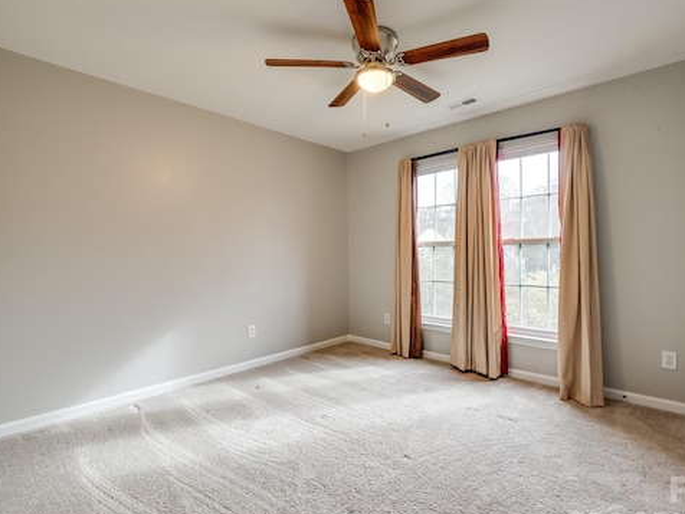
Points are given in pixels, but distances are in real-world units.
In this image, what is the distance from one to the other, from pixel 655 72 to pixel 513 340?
2353mm

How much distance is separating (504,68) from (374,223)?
2206mm

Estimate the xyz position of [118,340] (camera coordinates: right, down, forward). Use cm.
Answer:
(-172, 65, 285)

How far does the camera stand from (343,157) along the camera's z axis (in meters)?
4.63

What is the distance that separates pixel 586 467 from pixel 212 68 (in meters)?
3.45

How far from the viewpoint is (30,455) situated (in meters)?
2.16

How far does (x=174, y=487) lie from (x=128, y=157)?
237cm

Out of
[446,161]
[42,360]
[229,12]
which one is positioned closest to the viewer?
[229,12]

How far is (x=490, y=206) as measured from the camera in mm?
3234

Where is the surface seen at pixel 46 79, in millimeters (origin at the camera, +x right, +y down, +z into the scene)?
(-2030, -1225, 2544)

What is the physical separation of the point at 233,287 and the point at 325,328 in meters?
1.36

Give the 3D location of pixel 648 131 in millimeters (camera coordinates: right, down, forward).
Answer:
(2273, -927, 2508)

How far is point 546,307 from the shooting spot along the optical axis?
308cm

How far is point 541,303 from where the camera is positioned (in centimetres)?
310

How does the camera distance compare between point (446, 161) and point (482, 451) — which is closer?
point (482, 451)

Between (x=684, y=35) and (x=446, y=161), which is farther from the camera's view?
(x=446, y=161)

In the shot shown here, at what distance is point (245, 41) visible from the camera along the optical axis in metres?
2.27

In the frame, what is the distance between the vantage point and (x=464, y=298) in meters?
3.46

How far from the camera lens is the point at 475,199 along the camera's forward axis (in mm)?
3336

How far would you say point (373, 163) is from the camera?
4370mm

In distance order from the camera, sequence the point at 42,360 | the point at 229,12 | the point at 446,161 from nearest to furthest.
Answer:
the point at 229,12 < the point at 42,360 < the point at 446,161

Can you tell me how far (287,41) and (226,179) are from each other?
1.58 metres
